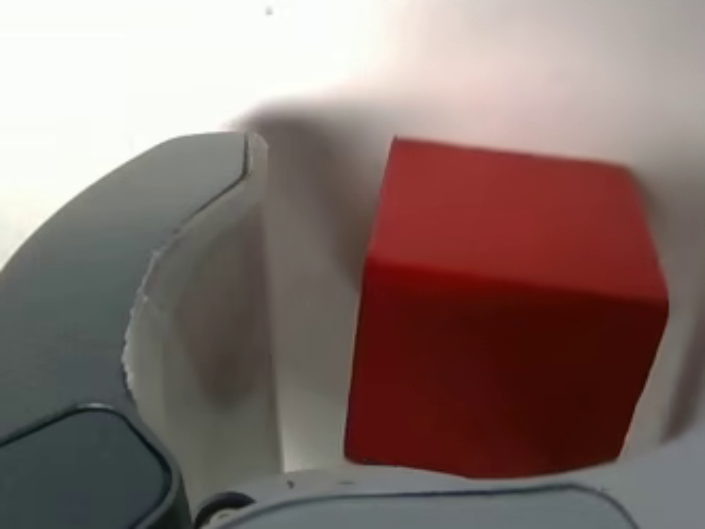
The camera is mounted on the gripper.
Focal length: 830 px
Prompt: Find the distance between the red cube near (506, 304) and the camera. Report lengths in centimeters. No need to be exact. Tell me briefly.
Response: The estimated depth of the red cube near (506, 304) from the camera is 12 cm.

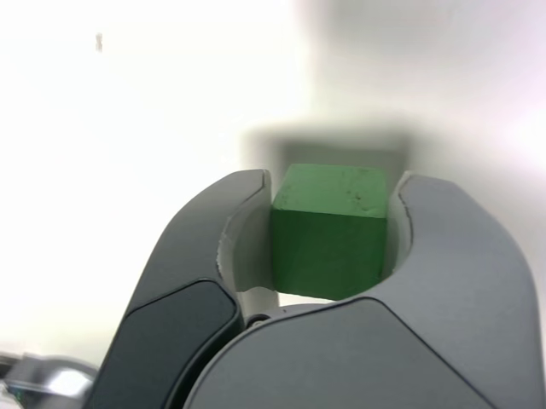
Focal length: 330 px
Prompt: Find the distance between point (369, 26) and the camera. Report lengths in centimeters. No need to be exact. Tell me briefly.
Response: The estimated depth of point (369, 26) from the camera is 14 cm.

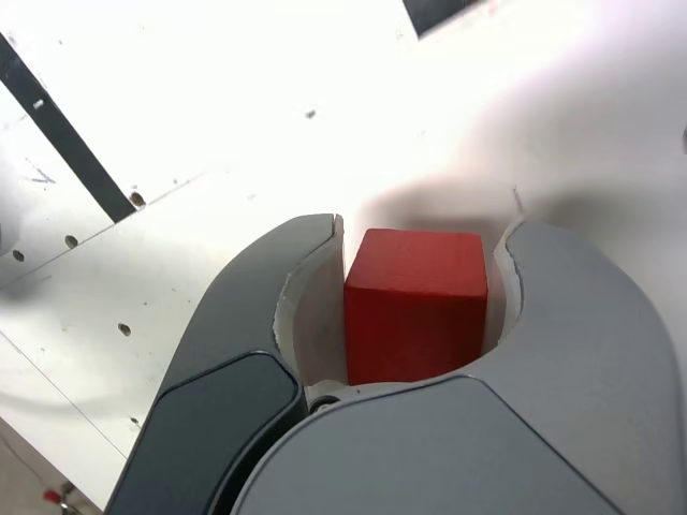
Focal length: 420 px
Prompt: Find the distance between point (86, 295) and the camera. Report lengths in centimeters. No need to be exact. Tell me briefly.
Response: The estimated depth of point (86, 295) from the camera is 28 cm.

